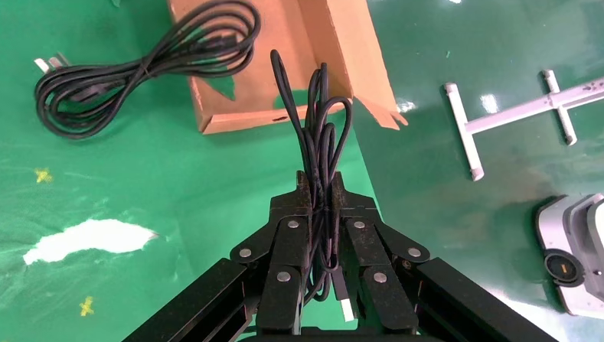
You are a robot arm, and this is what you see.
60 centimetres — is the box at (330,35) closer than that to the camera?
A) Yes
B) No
A
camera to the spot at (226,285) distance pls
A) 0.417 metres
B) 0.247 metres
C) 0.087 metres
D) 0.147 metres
C
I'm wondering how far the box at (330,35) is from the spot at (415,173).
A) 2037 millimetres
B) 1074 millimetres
B
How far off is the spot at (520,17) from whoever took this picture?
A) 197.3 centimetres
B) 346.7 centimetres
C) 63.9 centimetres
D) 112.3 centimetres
A
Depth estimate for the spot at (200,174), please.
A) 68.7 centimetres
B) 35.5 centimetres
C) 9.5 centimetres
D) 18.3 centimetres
B
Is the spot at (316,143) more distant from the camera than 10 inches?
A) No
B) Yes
A
